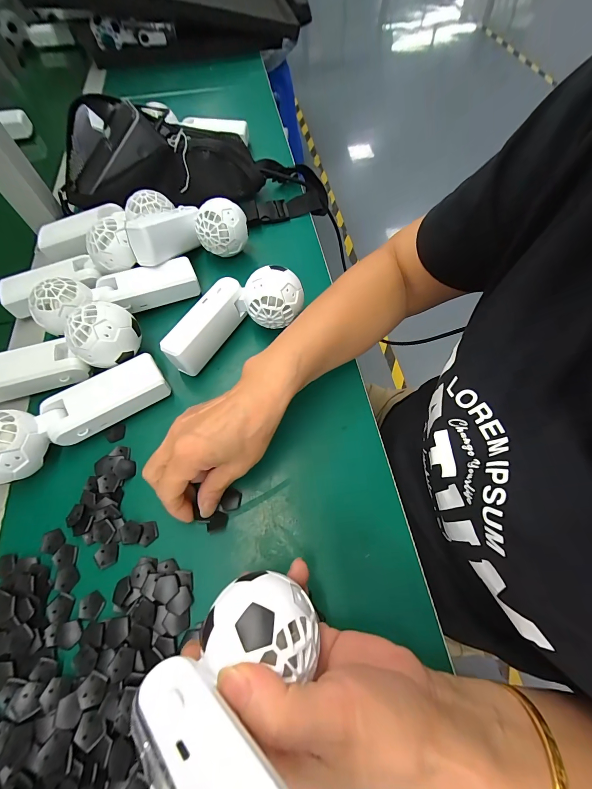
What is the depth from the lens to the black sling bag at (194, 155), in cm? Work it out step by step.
Opposite edges: (65, 169), (324, 186)
Actual span across the view ≈ 35.3 cm
Span in the image = √((324 - 65)² + (186 - 169)²) = 260 px
Focal length ≈ 310 px
Depth = focal length × actual span / span in the image = 310 × 35.3 / 260 = 42.1 cm
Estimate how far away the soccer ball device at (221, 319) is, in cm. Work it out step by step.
Opposite edges: (162, 352), (298, 277)
Actual span across the view ≈ 16.4 cm
Span in the image = √((298 - 162)² + (352 - 277)²) = 155 px
Depth = focal length × actual span / span in the image = 310 × 16.4 / 155 = 32.8 cm
